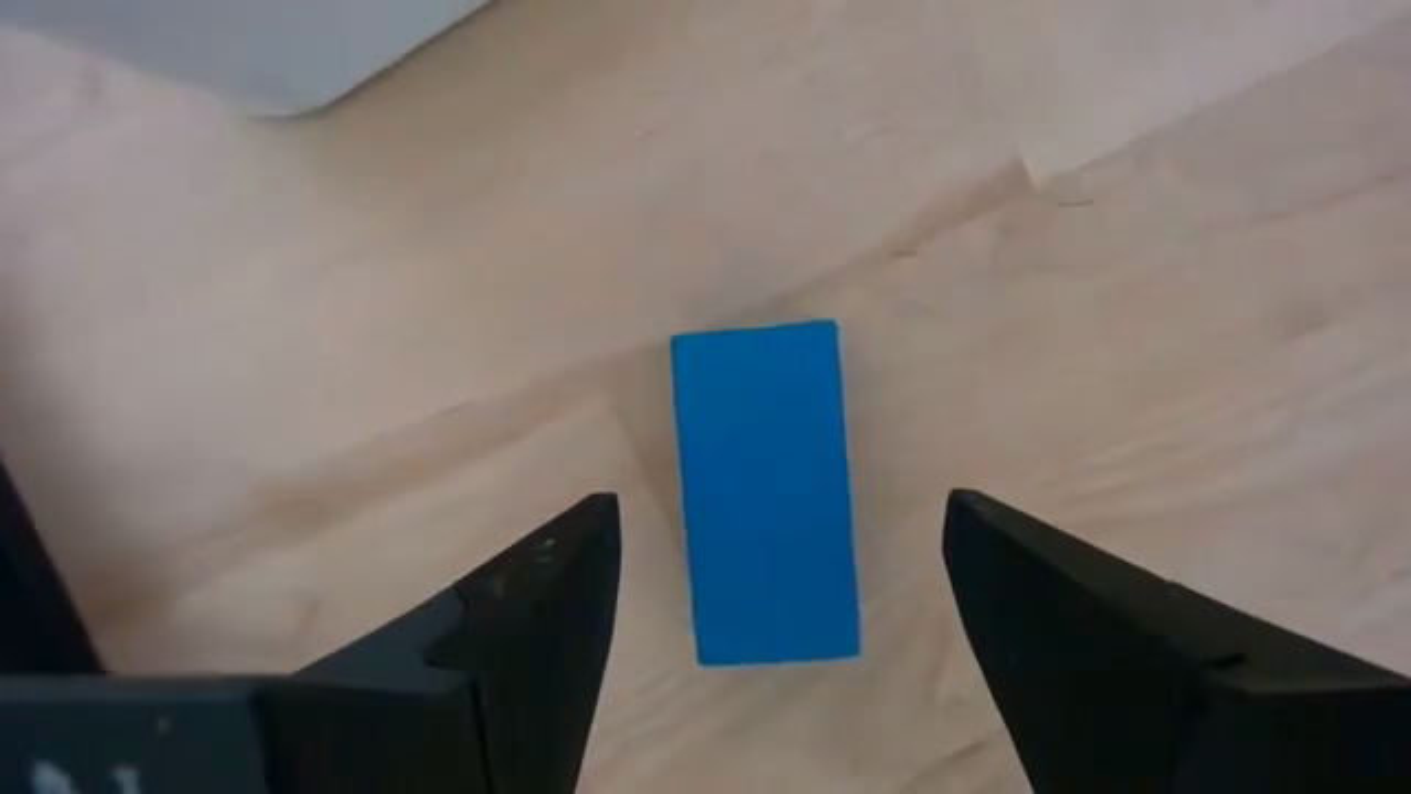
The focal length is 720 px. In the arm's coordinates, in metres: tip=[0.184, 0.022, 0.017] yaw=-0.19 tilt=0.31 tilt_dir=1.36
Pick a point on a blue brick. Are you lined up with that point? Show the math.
Blue brick: pixel (761, 490)
Where the gripper would land: (771, 514)
Error right in the image ≈ -0.002 m
Error up in the image ≈ 0.005 m
Image right, in the arm's axes = (cos(yaw), sin(yaw)) = (cos(-0.19), sin(-0.19)) = (0.982, -0.189)
Image up, in the arm's axes = (-sin(yaw), cos(yaw)) = (0.189, 0.982)
Move = error right × image right + error up × image up = -0.002 × (0.982, -0.189) + 0.005 × (0.189, 0.982) = (-0.001, 0.005) m
Target = tip + move = (0.184, 0.022) + (-0.001, 0.005) = (0.183, 0.027) m
Distance to move = √((-0.001)² + 0.005²) = 0.005 m
Lined up (within 0.02 m)? 0.005 < 0.02, so yes
